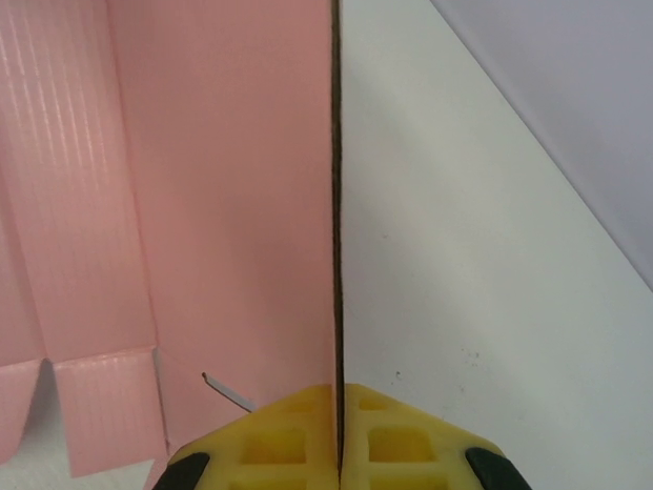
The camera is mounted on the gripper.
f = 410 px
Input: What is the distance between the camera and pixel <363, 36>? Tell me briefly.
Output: About 363 mm.
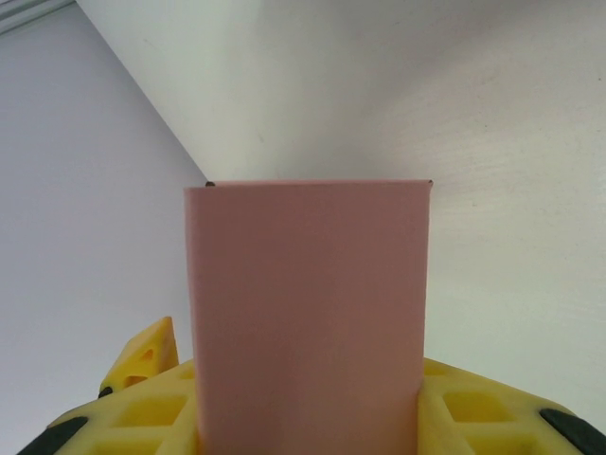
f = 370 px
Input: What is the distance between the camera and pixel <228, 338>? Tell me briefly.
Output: About 63 mm.
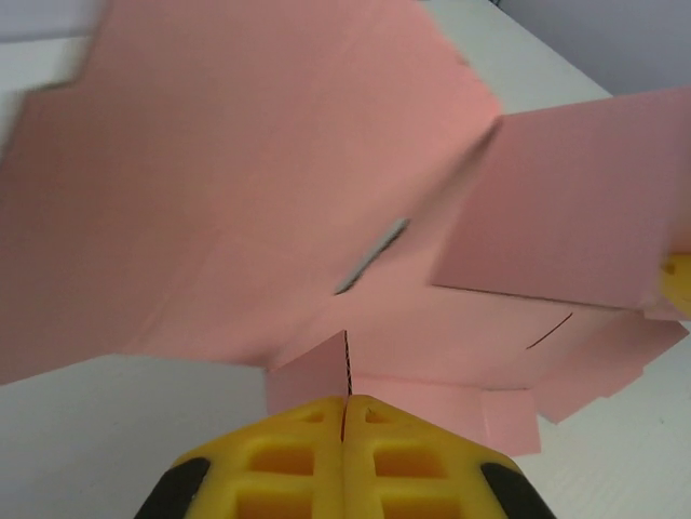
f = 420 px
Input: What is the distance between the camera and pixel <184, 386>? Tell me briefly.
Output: About 239 mm.
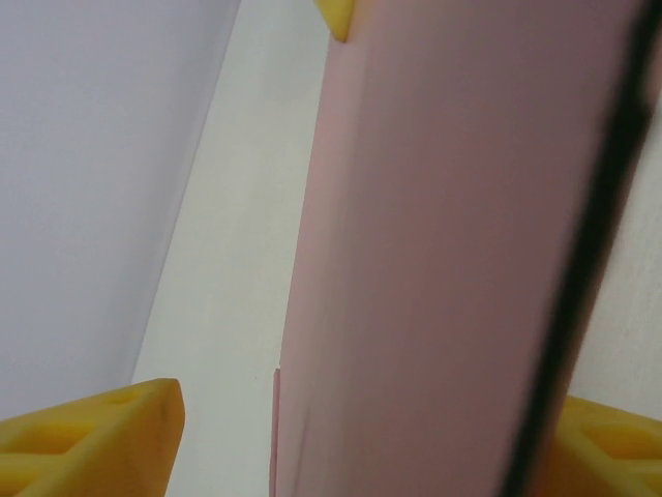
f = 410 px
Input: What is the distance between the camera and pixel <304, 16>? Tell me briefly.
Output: About 384 mm.
